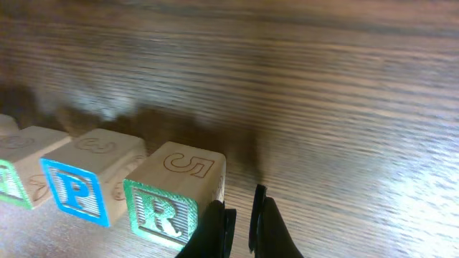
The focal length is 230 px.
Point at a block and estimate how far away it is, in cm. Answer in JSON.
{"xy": [88, 165], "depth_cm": 9.2}
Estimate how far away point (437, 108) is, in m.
0.071
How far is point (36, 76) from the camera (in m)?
0.121
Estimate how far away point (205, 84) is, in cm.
9.3
